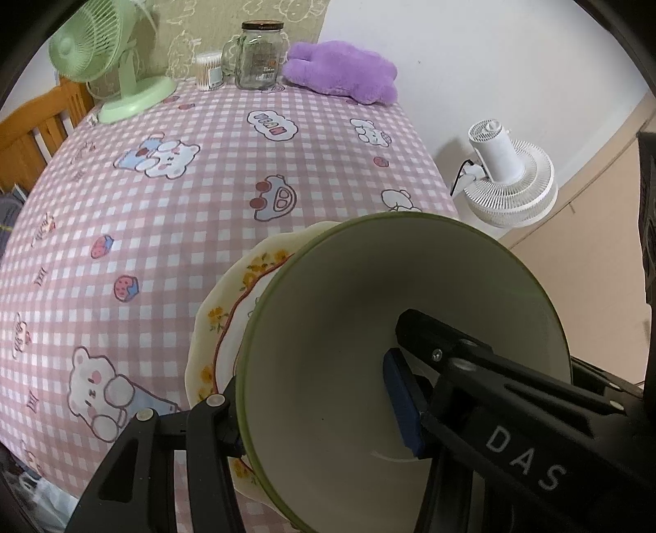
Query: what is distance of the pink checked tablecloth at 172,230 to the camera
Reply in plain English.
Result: About 20.7 centimetres.
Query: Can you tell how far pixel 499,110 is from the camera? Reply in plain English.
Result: Its depth is about 46.6 centimetres.
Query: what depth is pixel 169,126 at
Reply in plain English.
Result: 26.3 centimetres or so.
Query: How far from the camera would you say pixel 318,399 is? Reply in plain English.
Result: Close to 10.0 centimetres.
